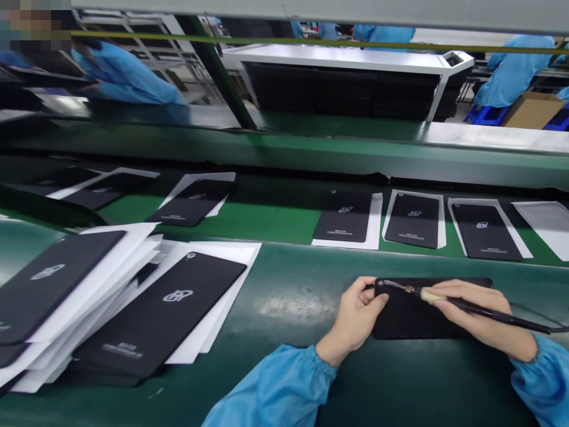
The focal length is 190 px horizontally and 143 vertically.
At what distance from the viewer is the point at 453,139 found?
0.618m

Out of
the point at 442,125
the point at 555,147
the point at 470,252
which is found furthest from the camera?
the point at 442,125

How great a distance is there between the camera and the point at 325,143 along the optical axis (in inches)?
29.83

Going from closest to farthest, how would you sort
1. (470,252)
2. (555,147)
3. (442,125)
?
(470,252) < (555,147) < (442,125)

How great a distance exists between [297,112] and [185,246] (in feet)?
3.291

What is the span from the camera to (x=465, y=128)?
68.9 cm

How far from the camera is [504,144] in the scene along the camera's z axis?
0.498 m

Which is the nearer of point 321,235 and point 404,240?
point 404,240

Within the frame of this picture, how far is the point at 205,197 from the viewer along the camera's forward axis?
0.670 meters

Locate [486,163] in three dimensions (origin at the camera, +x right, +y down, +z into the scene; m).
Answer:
(0.656, -0.236, 0.435)

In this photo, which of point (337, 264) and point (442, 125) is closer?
point (337, 264)

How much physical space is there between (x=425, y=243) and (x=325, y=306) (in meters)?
0.267

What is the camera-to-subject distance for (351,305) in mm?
277

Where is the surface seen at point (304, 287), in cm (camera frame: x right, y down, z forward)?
(3.6, 18.9, 38.3)

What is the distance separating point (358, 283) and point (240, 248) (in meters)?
0.280

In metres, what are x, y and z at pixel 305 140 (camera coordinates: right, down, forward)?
(0.082, -0.391, 0.805)

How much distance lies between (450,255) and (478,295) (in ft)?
0.651

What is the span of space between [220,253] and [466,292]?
0.464 m

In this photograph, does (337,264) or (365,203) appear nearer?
(337,264)

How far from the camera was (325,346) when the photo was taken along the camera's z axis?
25.7cm

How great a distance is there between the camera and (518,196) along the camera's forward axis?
1.135ft

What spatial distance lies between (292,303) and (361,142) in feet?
2.465

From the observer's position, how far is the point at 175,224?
2.037 feet
